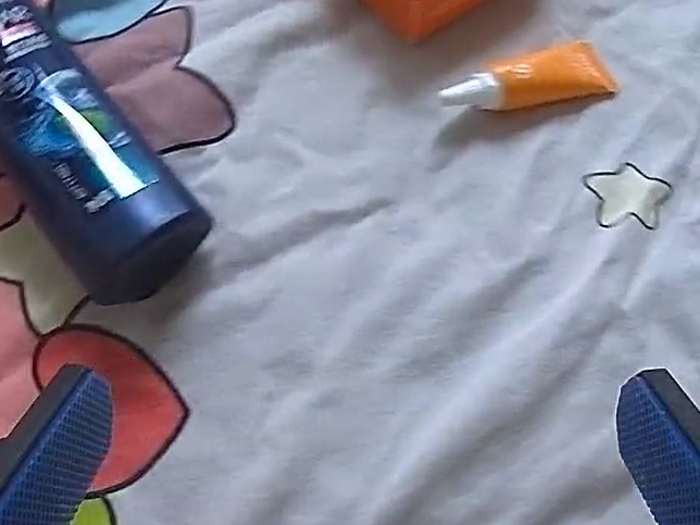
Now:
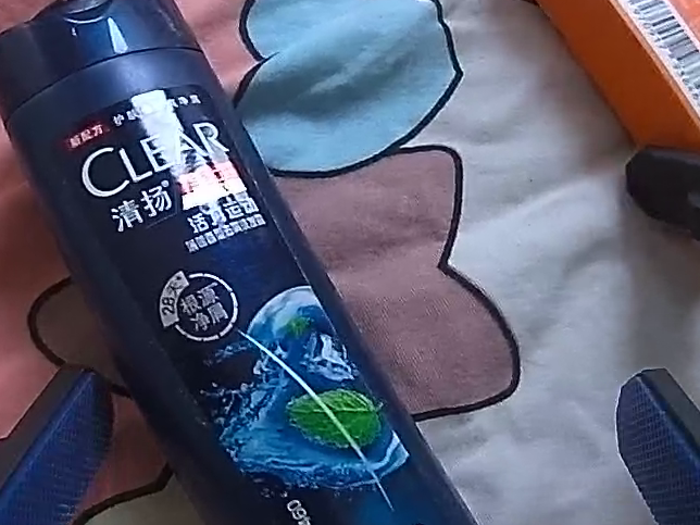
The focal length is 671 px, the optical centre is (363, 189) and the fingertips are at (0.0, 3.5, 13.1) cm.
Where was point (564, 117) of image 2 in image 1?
out of view
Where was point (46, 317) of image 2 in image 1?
out of view
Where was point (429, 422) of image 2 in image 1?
[172, 154]
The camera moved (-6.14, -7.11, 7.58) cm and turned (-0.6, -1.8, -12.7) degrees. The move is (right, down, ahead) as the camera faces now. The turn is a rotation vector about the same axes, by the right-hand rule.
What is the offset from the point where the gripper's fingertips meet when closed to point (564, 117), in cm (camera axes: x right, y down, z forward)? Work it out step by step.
In image 1: out of view, so can't triangulate
Depth ≈ 16.4 cm
Right of the camera ≈ 5.1 cm
Down from the camera ≈ -1.8 cm
From the fingertips = (right, down, depth) − fingertips = (5.1, -1.8, 16.4) − (0.0, 3.5, 13.1) = (5.1, -5.3, 3.3) cm
Is that point where the fingertips would close? no
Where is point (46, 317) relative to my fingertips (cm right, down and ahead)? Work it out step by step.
In image 1: out of view, so can't triangulate
Depth ≈ 12.1 cm
Right of the camera ≈ -6.3 cm
Down from the camera ≈ 2.5 cm
From the fingertips = (right, down, depth) − fingertips = (-6.3, 2.5, 12.1) − (0.0, 3.5, 13.1) = (-6.3, -1.0, -1.0) cm
Is that point where the fingertips would close? no
